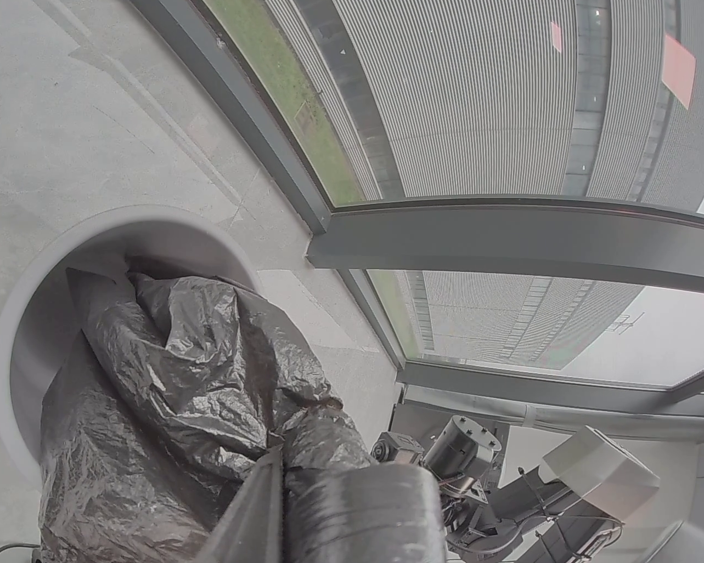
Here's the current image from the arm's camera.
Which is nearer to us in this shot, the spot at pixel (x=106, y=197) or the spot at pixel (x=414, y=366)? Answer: the spot at pixel (x=106, y=197)
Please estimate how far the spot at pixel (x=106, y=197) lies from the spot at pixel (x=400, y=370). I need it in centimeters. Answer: 193.6cm
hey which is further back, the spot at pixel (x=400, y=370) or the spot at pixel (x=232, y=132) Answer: the spot at pixel (x=400, y=370)
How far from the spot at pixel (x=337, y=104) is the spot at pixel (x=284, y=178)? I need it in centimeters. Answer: 20.2cm
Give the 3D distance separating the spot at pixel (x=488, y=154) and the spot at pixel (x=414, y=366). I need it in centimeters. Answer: 160.5cm
